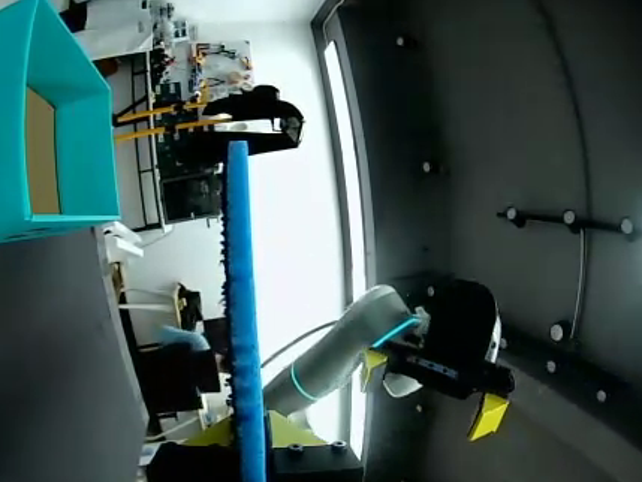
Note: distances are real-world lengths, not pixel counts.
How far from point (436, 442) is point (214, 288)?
3174 millimetres

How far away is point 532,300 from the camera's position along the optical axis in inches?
80.19

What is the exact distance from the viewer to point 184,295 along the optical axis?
249.1cm

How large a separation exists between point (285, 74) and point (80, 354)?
11.153ft

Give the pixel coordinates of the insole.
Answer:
(241, 331)

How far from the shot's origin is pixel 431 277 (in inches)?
131.12

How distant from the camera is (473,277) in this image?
8.889ft

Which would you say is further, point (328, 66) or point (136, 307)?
point (328, 66)

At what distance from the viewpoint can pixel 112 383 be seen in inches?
24.01

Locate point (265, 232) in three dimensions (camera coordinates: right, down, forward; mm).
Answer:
(-550, -85, 3137)

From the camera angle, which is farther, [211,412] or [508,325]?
[211,412]

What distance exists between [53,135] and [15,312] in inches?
15.21

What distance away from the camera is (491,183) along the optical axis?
239.0 cm

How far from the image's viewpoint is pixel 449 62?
250.3 cm

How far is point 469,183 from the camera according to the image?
8.692 feet

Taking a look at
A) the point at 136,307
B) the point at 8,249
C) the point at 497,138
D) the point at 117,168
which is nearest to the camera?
the point at 8,249

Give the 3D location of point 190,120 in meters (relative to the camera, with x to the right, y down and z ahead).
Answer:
(-0.976, -0.996, 2.240)

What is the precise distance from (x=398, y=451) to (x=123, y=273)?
4182 millimetres
